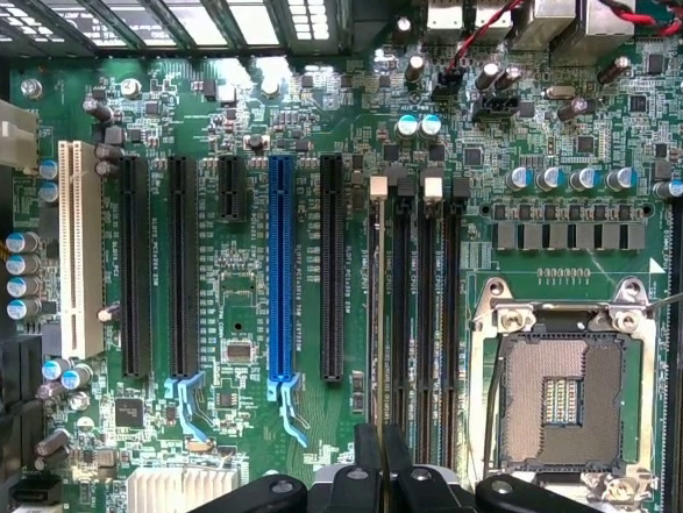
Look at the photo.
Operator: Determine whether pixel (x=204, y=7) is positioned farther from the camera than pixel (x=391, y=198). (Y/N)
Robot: N.
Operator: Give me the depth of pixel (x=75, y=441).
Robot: 196 mm.
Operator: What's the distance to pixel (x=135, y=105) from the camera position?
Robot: 193 mm.
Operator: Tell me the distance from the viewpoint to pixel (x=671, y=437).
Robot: 190 mm.
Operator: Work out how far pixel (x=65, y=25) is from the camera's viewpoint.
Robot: 168 mm.
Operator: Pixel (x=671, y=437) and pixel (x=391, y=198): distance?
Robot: 156 mm.
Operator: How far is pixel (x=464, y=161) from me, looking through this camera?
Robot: 190 mm.
